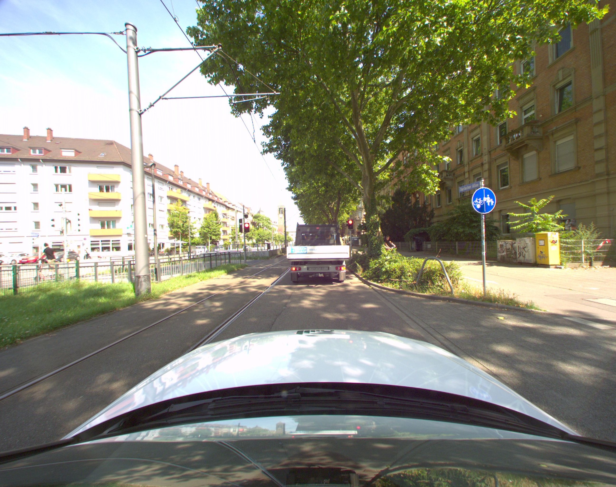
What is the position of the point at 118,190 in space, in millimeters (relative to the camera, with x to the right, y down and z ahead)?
(-31575, -8368, 37511)

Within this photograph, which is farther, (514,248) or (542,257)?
(514,248)

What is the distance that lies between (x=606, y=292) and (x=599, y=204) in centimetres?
1093

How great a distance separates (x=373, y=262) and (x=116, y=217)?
4471 centimetres

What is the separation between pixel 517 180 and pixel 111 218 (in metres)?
51.9

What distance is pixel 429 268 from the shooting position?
21.8 ft

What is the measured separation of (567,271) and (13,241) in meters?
60.1

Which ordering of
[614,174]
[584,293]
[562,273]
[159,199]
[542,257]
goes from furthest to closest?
[159,199] → [614,174] → [542,257] → [562,273] → [584,293]

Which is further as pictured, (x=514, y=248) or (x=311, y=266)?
(x=514, y=248)

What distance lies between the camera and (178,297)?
679cm

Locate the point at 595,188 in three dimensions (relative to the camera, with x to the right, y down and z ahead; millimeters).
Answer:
(15165, -2855, 12355)

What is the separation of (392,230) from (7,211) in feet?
184

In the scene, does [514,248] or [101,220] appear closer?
[514,248]

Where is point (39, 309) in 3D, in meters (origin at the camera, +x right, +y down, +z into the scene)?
(-6.27, 1.53, 5.30)

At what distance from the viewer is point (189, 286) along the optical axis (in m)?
8.45

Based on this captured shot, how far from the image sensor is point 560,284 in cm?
648

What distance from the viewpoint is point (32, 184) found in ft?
116

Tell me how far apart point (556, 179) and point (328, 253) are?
55.2ft

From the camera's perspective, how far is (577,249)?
8926 millimetres

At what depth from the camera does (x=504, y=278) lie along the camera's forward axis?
7710mm

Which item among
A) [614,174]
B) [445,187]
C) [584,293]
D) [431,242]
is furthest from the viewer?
[445,187]

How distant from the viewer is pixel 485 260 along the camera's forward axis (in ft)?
40.1

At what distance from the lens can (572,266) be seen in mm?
8630
